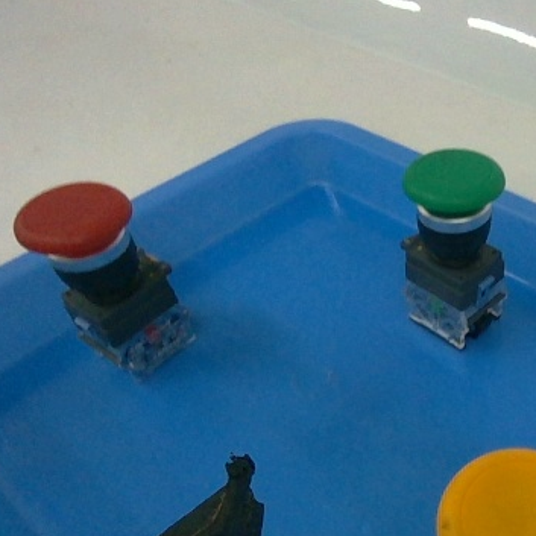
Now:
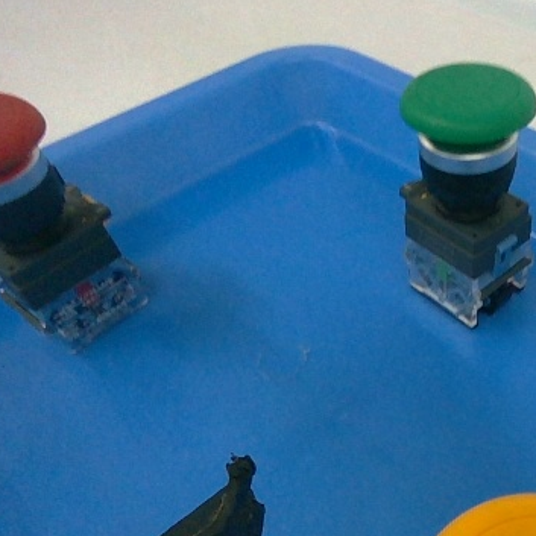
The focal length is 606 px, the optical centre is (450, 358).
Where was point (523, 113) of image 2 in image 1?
[495, 188]
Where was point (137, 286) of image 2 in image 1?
[188, 325]
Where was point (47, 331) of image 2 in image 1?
[122, 364]
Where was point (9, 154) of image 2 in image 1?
[108, 231]
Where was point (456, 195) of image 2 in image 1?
[446, 248]
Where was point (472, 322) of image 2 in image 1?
[461, 345]
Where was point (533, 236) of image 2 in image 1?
[506, 274]
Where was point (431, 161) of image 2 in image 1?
[427, 224]
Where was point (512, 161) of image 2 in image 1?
[488, 221]
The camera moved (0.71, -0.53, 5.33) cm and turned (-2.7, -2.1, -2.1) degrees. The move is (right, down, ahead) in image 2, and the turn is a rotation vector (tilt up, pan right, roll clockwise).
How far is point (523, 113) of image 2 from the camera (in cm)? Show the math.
Same point in image 1: (495, 188)
Lens distortion: small
With the camera's turn undone = (495, 188) rotated by (2.7, 2.1, 2.1) degrees = (525, 158)
Disparity in y = 158 - 113 = 45 px
Pixels from centre = 158 - 358 = -200 px
Depth = (focal length · move down - pixels from centre · move ahead) / disparity = (606 · (-0.53) - (-200) · 5.33) / 45 = (-321.18 - (-1066)) / 45 = 744.82 / 45 = 16.6 cm
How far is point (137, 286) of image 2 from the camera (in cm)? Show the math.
Same point in image 1: (188, 325)
Lens distortion: small
With the camera's turn undone = (188, 325) rotated by (2.7, 2.1, 2.1) degrees = (215, 288)
Disparity in x = 215 - 137 = 78 px
Pixels from centre = 215 - 450 = -235 px
Depth = (focal length · move right - pixels from centre · move ahead) / disparity = (606 · 0.71 - (-235) · 5.33) / 78 = (430.26 - (-1252.55)) / 78 = 1682.81 / 78 = 21.6 cm
